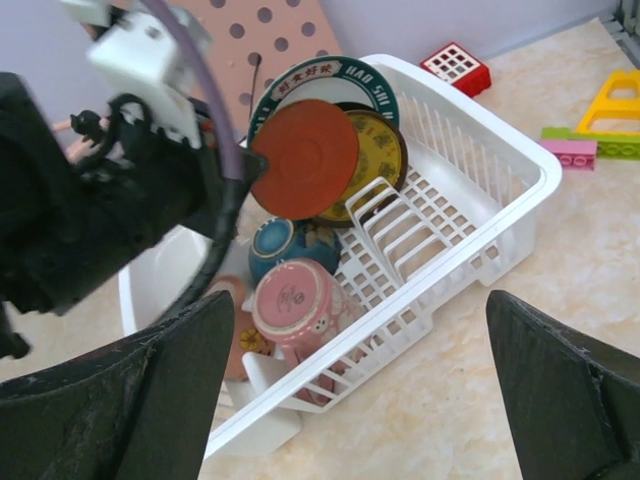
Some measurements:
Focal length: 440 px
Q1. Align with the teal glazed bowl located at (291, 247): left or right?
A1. left

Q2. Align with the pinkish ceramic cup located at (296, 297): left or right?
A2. left

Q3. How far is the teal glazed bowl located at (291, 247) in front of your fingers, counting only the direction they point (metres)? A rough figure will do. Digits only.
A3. 0.25

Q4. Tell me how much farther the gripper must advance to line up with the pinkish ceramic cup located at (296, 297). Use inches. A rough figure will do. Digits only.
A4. 6

